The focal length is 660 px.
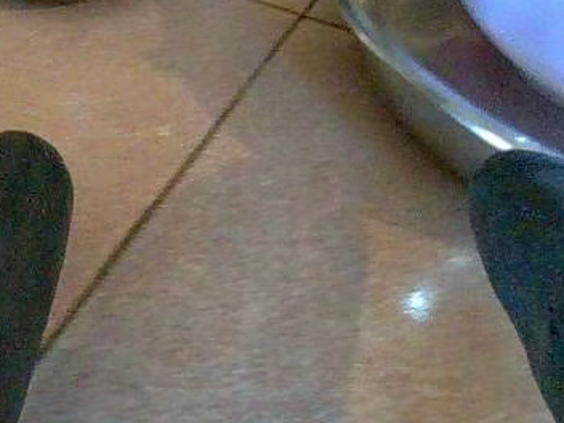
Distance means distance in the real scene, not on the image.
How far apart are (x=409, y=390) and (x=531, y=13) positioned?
80 millimetres

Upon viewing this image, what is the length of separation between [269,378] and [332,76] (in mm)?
91

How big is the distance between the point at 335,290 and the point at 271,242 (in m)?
0.017

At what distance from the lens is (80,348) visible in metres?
0.118

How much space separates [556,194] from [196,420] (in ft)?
0.223

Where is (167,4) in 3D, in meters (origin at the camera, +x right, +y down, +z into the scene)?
(-0.036, -0.064, 0.194)

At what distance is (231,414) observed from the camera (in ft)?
0.373

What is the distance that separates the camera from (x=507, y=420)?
0.118m

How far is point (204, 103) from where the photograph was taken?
16.8 centimetres

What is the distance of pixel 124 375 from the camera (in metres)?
0.116

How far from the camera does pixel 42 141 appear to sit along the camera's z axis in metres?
0.094

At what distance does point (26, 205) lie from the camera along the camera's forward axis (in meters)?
0.081

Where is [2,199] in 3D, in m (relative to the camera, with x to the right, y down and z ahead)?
(-0.035, -0.001, 0.078)

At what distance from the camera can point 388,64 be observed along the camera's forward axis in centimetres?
13.6

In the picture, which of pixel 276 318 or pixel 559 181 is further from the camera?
pixel 276 318

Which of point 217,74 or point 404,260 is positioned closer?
point 404,260
